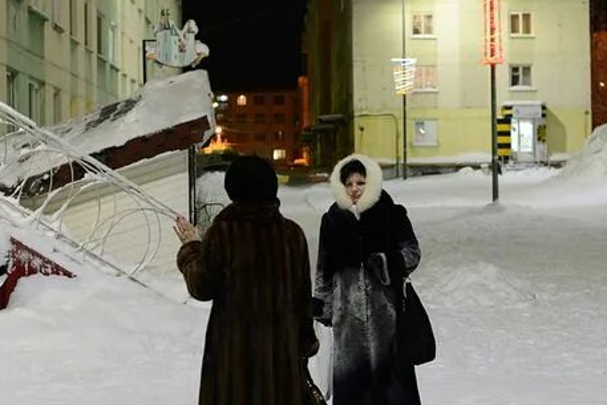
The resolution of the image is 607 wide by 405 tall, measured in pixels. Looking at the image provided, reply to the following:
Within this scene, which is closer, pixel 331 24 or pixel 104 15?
pixel 104 15

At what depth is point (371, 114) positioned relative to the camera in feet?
173

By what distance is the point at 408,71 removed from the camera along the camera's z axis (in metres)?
44.6

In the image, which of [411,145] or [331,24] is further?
[331,24]

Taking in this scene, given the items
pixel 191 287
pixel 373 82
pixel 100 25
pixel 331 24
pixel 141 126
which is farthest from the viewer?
pixel 331 24

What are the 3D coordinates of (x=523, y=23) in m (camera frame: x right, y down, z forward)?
(10.71, -8.71, 52.90)

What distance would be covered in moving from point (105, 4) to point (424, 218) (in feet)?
46.6

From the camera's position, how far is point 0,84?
20.6 metres

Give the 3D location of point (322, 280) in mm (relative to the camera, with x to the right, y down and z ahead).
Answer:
(110, 465, 6471)

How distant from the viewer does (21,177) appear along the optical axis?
12842 mm

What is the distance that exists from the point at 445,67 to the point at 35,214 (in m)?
43.1

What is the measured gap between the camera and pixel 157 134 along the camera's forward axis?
13.9 m

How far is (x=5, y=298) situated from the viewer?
1012cm

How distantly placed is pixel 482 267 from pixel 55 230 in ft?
17.4

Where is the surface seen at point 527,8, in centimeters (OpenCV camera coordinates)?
(1089, -940, 5284)

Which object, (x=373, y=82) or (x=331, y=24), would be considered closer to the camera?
(x=373, y=82)

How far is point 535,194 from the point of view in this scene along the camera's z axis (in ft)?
98.7

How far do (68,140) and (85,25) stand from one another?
54.2 feet

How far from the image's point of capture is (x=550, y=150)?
5256 centimetres

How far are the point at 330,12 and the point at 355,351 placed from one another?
65805 mm

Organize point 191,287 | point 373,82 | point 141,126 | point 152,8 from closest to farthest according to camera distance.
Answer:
point 191,287
point 141,126
point 152,8
point 373,82

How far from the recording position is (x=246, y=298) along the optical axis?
16.1 feet

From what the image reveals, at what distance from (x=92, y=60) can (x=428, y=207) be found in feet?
35.3
